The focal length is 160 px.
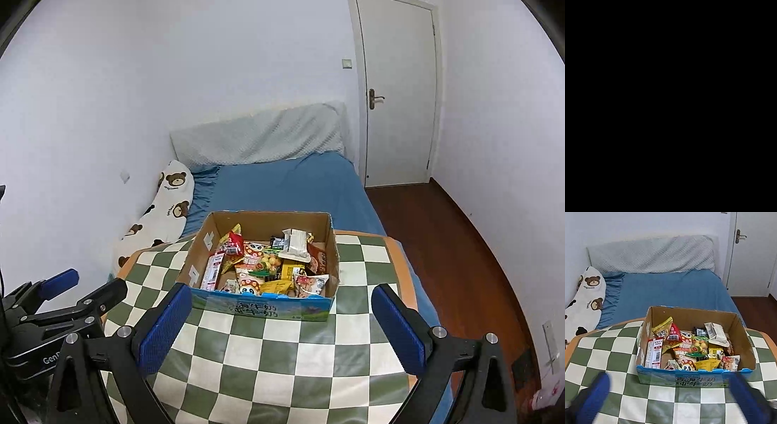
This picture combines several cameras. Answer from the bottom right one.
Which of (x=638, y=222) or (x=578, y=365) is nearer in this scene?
(x=578, y=365)

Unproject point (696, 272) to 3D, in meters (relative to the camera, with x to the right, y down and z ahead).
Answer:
(0.297, -0.526, 1.724)

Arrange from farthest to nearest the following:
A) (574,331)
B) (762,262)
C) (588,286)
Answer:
(762,262) → (588,286) → (574,331)

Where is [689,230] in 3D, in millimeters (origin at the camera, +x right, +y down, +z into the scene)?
(206, -968, 1519)

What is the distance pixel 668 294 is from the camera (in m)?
1.352

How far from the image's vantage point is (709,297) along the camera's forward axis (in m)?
1.341

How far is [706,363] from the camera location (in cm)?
42.9

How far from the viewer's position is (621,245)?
1.509m

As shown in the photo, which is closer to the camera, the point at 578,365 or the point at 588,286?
the point at 578,365

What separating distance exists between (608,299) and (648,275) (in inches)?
22.34

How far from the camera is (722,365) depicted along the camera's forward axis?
1.396ft

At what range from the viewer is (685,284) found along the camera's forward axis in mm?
1495

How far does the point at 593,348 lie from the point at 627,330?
153mm

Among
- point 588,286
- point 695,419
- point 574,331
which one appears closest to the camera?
point 695,419

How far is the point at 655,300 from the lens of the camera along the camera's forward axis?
50.97 inches

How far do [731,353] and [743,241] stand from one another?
1.739 meters

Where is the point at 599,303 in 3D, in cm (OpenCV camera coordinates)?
(-60.9, -12.9, 122.5)

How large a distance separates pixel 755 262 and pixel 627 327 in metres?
2.002

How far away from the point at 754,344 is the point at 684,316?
0.302 m

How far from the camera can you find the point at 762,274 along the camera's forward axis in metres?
1.970

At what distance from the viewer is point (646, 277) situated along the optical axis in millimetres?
1618

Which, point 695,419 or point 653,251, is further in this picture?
point 653,251

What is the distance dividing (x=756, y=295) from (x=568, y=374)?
259.4 cm
